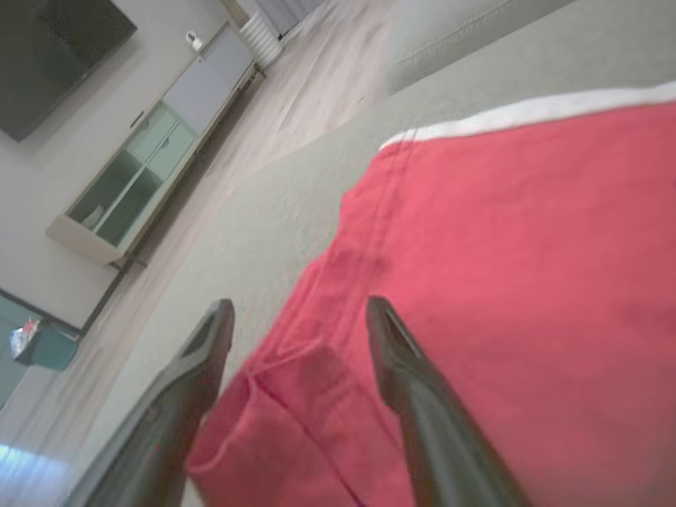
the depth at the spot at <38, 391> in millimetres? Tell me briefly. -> The z-distance from the camera to the spot at <38, 391> is 1770 mm.
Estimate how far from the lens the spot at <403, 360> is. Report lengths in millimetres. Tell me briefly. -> In this image, the depth of the spot at <403, 360> is roughly 80 mm.
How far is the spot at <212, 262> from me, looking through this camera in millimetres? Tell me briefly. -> The z-distance from the camera to the spot at <212, 262> is 362 mm.
